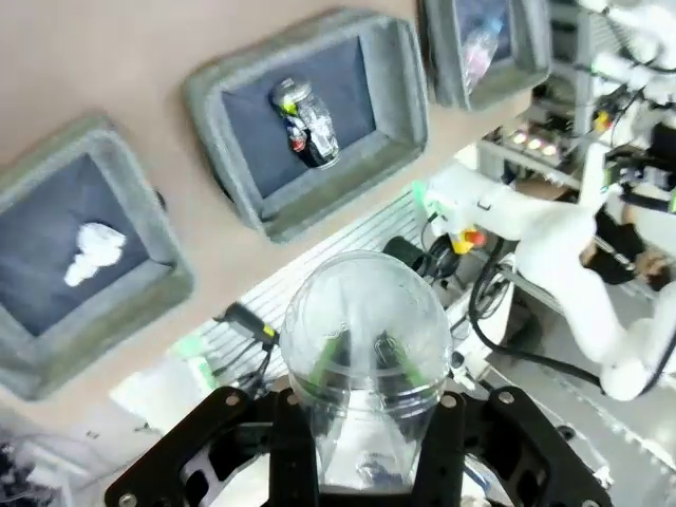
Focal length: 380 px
true distance the spot at (118, 113) to the spot at (81, 270): 17.9 cm
depth of the spot at (118, 113): 33.7 cm
the spot at (552, 490) camera depth: 7.3 cm
depth of the spot at (471, 15): 54.8 cm
viewer distance to the spot at (343, 163): 55.3 cm
